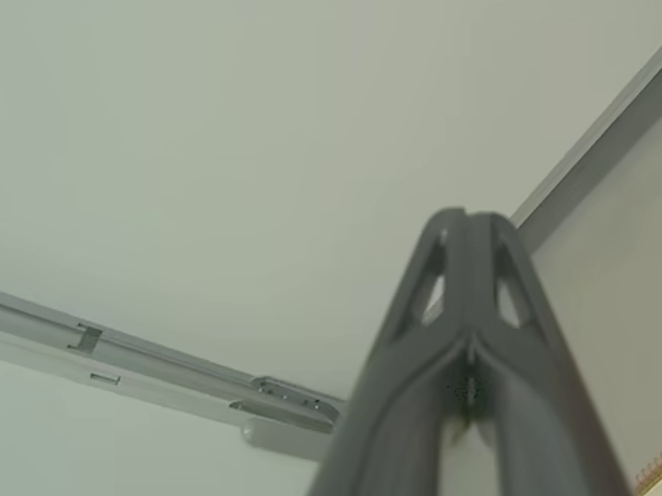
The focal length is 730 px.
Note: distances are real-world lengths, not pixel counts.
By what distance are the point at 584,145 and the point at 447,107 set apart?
0.594 feet

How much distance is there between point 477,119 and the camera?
2.796 feet

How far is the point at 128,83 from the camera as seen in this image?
85.3cm

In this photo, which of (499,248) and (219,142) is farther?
(219,142)

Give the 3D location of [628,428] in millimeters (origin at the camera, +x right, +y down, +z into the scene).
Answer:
(300, 184, 719)

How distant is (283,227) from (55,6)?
0.38 meters

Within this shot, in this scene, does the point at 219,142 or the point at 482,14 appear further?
the point at 219,142

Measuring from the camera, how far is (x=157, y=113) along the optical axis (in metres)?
0.88

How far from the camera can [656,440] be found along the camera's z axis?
0.68m

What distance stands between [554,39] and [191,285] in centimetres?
59.7

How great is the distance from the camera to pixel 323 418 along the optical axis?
3.889ft

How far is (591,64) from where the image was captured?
2.593 ft

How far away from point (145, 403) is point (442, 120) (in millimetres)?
550

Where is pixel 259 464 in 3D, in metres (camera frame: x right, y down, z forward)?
(-0.093, 0.296, 1.066)

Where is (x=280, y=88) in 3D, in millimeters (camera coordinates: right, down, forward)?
(-57, -185, 844)

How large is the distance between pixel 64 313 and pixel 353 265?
41.8 cm

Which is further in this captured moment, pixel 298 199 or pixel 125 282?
pixel 125 282

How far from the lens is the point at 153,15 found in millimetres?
794

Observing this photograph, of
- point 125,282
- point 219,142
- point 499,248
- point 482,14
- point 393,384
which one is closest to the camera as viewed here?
point 393,384

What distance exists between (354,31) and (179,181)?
0.30 m

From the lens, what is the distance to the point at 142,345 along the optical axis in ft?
3.75

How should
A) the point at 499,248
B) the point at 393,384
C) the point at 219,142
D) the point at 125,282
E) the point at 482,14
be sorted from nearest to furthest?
the point at 393,384 → the point at 499,248 → the point at 482,14 → the point at 219,142 → the point at 125,282

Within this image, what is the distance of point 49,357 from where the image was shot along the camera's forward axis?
1026 millimetres
